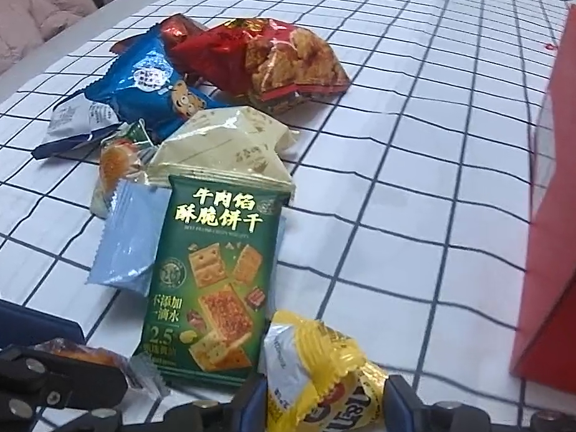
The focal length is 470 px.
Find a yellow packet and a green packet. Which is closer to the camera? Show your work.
Yellow packet: at (325, 390), depth ≈ 12.4 cm
Green packet: at (204, 323), depth ≈ 17.6 cm
Compare the depths: 12.4 < 17.6
Answer: yellow packet
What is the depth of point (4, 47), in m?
0.692
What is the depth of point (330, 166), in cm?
27.6
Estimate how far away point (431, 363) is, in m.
0.192
